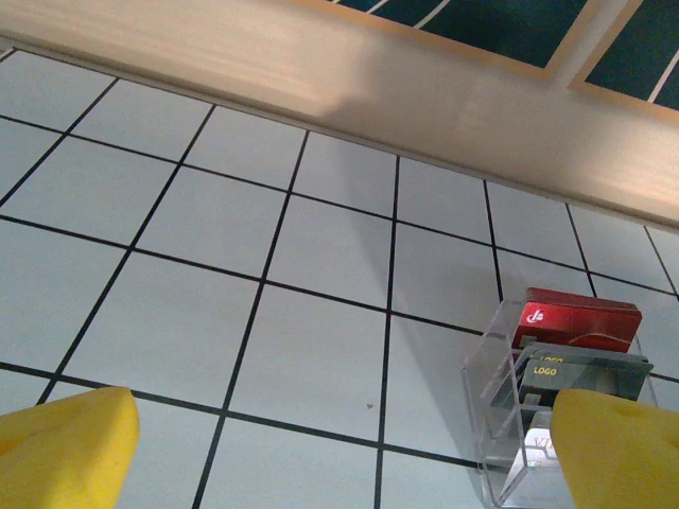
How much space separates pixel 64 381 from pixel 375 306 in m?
0.209

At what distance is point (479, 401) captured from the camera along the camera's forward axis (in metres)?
0.284

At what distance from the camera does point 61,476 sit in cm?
7.0

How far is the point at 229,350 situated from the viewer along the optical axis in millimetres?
278

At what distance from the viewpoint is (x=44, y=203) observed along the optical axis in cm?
31.4

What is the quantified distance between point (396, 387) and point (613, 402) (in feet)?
0.709

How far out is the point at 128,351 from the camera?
262 millimetres

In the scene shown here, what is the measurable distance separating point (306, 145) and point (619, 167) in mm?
354

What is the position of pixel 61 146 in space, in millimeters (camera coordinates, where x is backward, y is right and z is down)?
(-351, -234, -93)

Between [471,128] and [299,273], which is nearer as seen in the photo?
[299,273]

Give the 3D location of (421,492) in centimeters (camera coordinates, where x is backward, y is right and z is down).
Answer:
(-25.1, 5.1, 14.2)

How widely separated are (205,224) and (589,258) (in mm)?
372

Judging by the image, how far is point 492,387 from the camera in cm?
27.3

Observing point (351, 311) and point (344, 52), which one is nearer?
point (351, 311)

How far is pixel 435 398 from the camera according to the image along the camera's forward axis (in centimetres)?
29.1

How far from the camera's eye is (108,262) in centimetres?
29.6

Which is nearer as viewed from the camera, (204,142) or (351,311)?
(351,311)

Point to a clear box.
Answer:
(498, 395)
